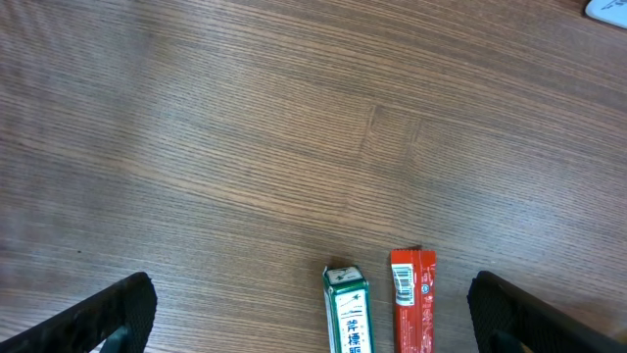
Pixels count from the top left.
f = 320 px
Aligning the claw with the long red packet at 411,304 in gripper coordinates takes 0.077 metres to the right and 0.125 metres down.
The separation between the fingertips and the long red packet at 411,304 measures 0.182 metres.
